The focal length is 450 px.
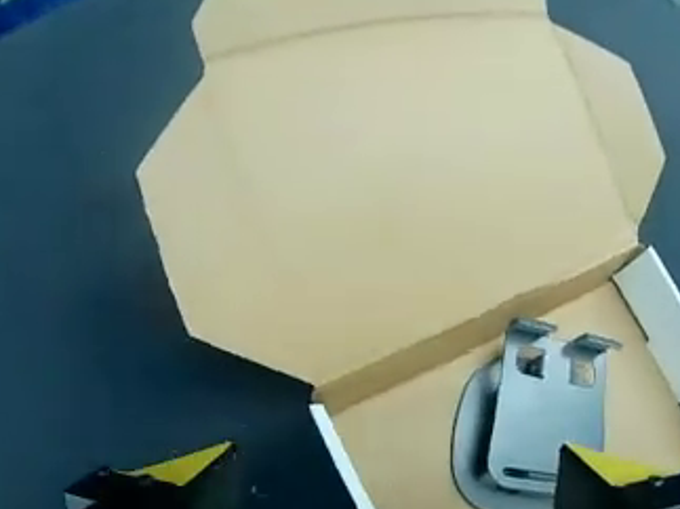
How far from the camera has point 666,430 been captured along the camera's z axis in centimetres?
19.5

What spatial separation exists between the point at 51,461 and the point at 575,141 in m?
0.331

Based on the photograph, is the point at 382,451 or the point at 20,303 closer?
the point at 382,451

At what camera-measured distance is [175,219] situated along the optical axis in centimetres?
16.8

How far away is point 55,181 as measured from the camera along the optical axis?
0.872 ft

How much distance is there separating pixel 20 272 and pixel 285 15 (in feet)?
0.728

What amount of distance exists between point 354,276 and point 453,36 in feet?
0.420

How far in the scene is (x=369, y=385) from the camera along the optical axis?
19.7cm

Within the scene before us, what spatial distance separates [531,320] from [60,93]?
0.398 metres

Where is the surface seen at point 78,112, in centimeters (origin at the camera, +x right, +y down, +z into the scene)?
(-21.0, -11.6, 29.7)

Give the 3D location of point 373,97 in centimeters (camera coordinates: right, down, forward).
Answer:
(1.3, -6.9, 18.6)

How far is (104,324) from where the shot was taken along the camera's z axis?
0.723 ft

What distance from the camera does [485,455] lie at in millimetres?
194

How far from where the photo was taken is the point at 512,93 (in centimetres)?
20.1

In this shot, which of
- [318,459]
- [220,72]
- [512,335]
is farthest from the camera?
[512,335]

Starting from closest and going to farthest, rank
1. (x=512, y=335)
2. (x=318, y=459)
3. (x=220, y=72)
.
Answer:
(x=220, y=72), (x=318, y=459), (x=512, y=335)

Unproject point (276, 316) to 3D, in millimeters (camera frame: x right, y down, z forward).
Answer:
(-25, 24, 174)

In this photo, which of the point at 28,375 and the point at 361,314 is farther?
the point at 28,375

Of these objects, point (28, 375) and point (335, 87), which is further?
point (28, 375)

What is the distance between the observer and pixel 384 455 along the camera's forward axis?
19.4cm

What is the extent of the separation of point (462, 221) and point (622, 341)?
13.2 centimetres

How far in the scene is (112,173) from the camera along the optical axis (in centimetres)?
26.8

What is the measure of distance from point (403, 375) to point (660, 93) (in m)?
0.393
